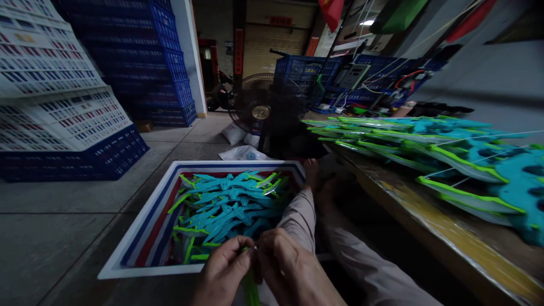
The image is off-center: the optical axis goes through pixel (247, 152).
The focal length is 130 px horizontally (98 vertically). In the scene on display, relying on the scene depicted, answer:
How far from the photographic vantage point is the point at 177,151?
5.153 feet

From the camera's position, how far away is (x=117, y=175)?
1.23 meters

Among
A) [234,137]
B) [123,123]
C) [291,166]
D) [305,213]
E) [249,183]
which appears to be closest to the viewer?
[305,213]

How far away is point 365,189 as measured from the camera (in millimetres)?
467

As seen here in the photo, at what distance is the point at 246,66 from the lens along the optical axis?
4.41 metres

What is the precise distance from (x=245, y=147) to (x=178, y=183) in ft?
2.59

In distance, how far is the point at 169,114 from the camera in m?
2.13

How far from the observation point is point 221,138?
6.534ft

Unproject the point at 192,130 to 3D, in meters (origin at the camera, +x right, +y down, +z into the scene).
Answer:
(-0.929, -0.485, 2.218)

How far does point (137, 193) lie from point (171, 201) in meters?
0.56

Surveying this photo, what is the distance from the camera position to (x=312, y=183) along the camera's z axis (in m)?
0.65

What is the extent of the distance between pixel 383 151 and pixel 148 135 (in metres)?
2.47

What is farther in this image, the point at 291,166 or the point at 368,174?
the point at 291,166

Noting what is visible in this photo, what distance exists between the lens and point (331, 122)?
0.68m

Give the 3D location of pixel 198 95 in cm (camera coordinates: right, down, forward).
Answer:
(-85.8, -130.9, 228.9)

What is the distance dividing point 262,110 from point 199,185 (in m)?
0.70

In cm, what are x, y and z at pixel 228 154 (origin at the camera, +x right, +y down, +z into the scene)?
(-21.3, 3.6, 150.4)

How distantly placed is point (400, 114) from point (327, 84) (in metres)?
0.72

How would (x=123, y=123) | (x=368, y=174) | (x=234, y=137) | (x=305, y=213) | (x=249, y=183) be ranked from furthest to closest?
(x=234, y=137) > (x=123, y=123) > (x=249, y=183) > (x=305, y=213) > (x=368, y=174)

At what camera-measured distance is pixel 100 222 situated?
0.89 meters

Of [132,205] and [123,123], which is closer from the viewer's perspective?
[132,205]

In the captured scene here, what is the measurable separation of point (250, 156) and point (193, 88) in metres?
1.95

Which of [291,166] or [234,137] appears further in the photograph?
[234,137]
